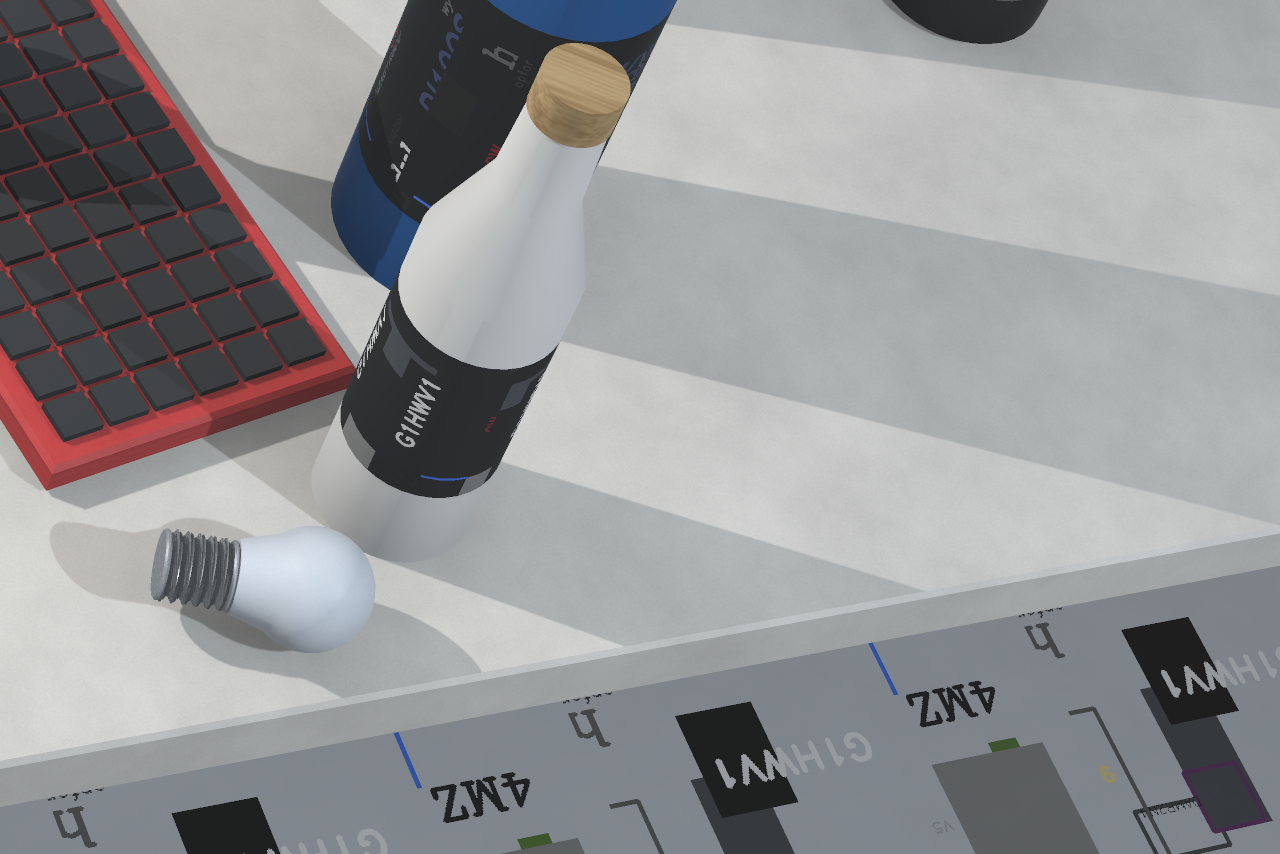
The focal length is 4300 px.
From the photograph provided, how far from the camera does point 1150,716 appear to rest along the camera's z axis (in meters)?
2.795

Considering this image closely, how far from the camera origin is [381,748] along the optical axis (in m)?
2.585

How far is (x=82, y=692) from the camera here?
4.790 ft

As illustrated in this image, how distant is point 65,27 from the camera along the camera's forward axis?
63.65 inches

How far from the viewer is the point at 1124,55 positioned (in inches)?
71.80

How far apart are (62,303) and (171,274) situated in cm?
4.7

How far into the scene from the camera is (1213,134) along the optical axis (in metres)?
1.812

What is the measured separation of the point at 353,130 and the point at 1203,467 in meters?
0.359

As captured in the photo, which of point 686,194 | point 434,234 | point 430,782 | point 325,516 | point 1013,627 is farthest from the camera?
point 1013,627

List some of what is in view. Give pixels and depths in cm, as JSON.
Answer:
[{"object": "bulb", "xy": [273, 582], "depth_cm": 146.9}]

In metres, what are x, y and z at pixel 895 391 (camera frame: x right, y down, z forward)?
(0.099, -0.014, 1.664)

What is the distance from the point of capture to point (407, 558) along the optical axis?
1.536 meters

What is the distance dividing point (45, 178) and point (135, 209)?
34 millimetres

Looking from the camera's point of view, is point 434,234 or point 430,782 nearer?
point 434,234

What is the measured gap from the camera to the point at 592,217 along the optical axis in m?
1.668

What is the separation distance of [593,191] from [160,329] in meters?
0.211

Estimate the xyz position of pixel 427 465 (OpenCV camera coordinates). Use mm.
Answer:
(-74, 13, 1492)

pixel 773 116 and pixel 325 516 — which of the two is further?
pixel 773 116
